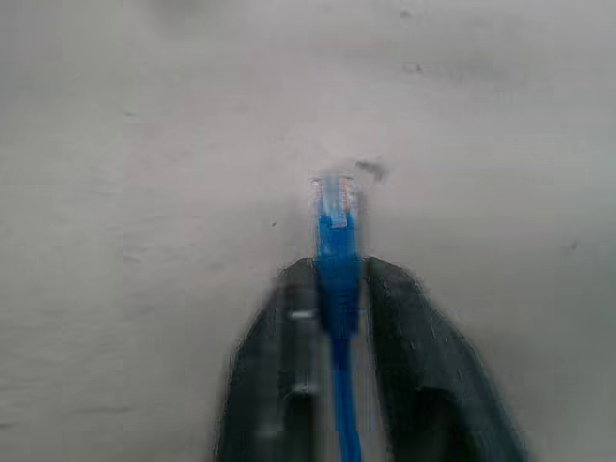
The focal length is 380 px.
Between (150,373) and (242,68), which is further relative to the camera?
(242,68)

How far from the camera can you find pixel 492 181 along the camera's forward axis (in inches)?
4.41

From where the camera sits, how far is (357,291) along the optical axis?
95 millimetres

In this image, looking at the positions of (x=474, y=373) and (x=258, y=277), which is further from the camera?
(x=258, y=277)

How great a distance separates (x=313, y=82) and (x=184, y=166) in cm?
4.5

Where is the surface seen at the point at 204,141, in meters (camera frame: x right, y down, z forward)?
(-0.028, -0.025, 0.106)

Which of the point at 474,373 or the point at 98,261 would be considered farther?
the point at 98,261

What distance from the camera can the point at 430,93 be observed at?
117 millimetres

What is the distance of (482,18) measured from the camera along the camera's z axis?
12.5cm

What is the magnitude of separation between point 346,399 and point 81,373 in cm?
6.4

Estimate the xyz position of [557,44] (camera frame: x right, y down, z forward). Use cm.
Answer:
(8.5, -6.3, 12.6)

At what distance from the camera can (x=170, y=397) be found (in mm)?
88

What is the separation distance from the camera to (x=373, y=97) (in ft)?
0.375

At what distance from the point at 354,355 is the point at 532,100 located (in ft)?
0.322

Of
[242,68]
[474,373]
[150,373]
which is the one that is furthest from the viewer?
[242,68]

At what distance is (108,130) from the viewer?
0.344 feet

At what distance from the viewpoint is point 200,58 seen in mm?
111

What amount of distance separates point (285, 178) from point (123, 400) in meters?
0.068

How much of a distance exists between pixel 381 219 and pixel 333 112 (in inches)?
1.37

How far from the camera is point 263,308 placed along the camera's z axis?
0.077 metres

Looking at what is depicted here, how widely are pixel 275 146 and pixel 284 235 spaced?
26 mm

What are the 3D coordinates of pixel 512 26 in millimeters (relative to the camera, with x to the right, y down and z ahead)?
(70, -68, 126)

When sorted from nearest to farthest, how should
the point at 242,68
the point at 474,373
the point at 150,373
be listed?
the point at 474,373 < the point at 150,373 < the point at 242,68
